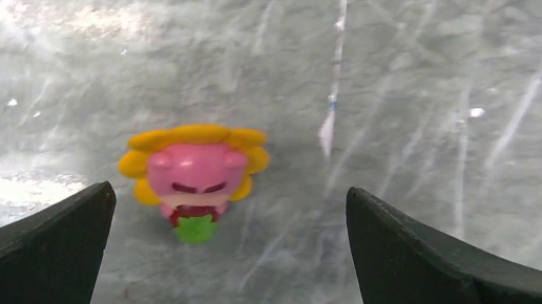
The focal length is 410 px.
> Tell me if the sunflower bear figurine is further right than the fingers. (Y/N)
N
